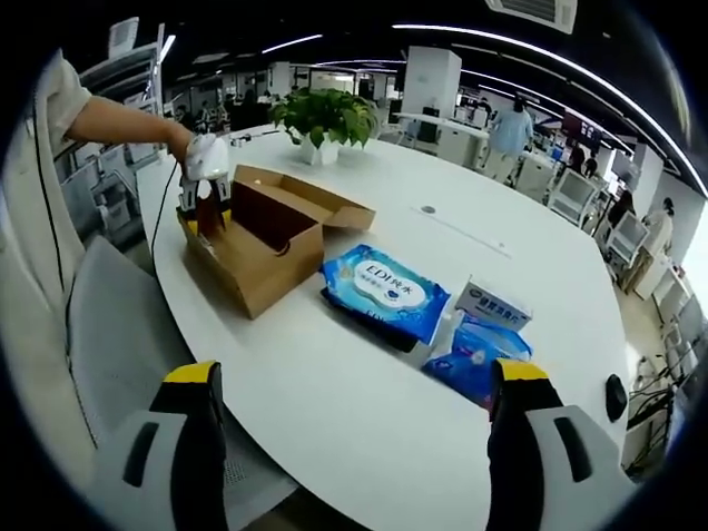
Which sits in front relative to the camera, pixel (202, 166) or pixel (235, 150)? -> Pixel (202, 166).
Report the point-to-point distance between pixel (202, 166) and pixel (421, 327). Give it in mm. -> Around 384 mm.
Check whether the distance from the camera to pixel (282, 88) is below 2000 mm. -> No.
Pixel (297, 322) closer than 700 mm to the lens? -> Yes.
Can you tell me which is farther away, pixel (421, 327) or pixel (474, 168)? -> Pixel (474, 168).
